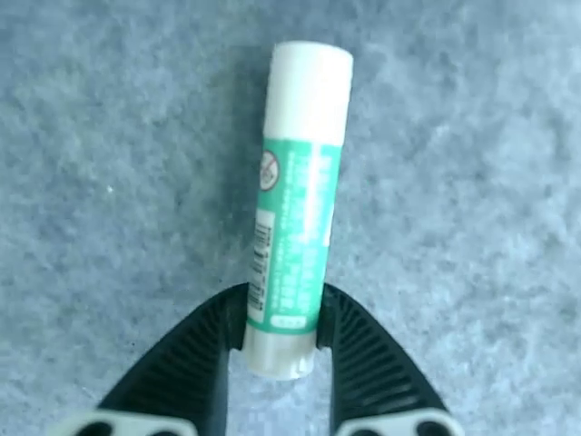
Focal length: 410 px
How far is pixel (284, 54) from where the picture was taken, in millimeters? 92
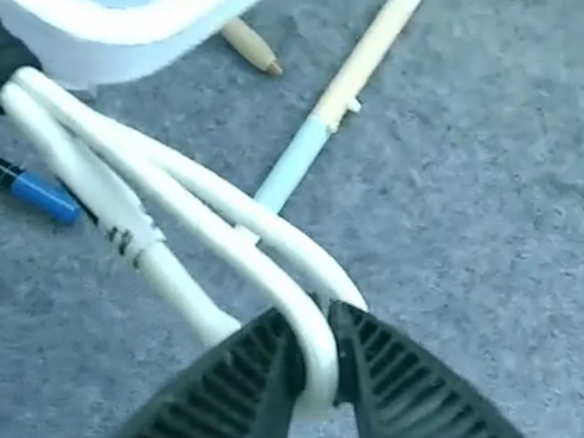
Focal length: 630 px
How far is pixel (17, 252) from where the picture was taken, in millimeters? 262
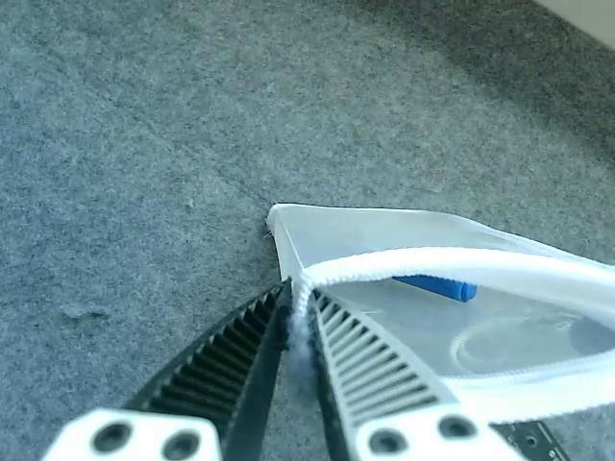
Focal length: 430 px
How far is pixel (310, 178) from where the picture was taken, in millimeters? 327
